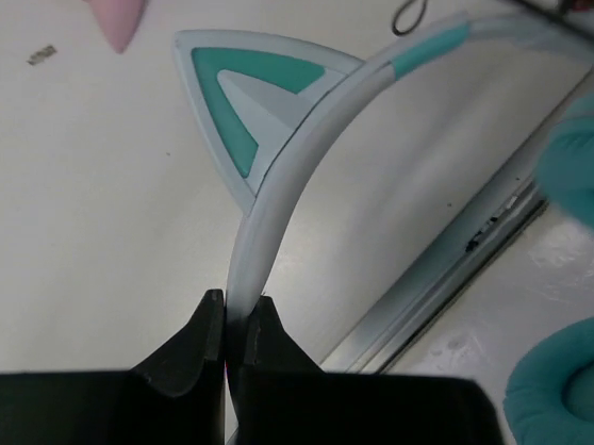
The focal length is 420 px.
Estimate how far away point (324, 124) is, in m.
0.118
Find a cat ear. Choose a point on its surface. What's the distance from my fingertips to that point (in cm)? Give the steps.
Where the fingertips would meet: at (242, 302), depth ≈ 14.9 cm
Cat ear: at (253, 85), depth ≈ 11.5 cm
Forward = object depth - fingertip depth = 11.5 - 14.9 = -3.4 cm
Right of the fingertips ≈ 0.4 cm
Down from the fingertips ≈ -6.3 cm
Total distance = √(forward² + right² + down²) = √((-3.4)² + 0.4² + (-6.3)²) = 7.2 cm
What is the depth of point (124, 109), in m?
0.381
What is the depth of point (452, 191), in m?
0.325
